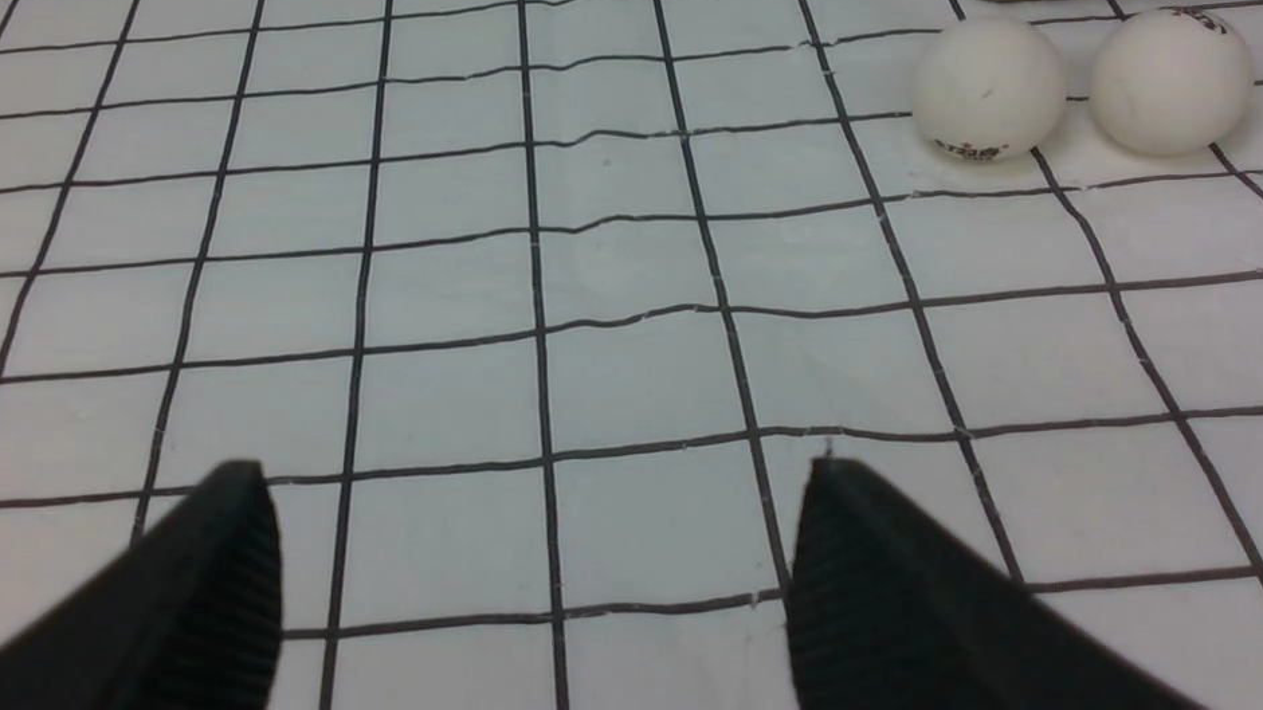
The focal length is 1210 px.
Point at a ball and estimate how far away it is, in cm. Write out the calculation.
Pixel: (991, 70)
Edge pixels: (989, 18), (989, 160)
Apparent size = 160 - 18 = 142 px
Physical size: about 3.9 cm
Distance from the camera = focal length * physical size / apparent size = 1210 * 3.9 / 142 = 33.2 cm
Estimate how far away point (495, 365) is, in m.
0.305
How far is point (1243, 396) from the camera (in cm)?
27.9
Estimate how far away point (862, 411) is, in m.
0.285
